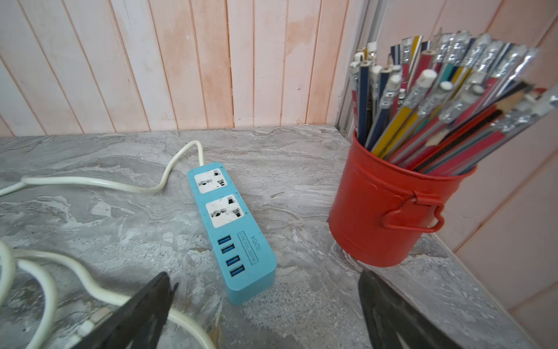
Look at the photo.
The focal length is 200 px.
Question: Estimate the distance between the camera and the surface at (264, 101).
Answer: around 18.6 in

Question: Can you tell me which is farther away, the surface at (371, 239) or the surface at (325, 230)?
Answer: the surface at (325, 230)

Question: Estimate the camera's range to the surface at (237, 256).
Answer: around 7.3 in

